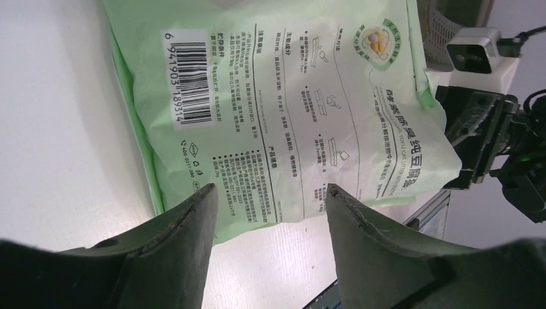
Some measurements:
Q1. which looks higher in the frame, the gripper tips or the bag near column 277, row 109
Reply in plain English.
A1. The bag near column 277, row 109 is higher in the frame.

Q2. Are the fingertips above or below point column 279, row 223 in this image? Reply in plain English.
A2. The fingertips appear above point column 279, row 223 in the image.

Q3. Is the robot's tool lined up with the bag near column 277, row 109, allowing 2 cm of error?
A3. no

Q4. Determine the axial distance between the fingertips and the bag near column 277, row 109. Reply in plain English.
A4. The forward offset of the bag near column 277, row 109 from the gripper's fingertips along the approach axis is 10.0 cm.

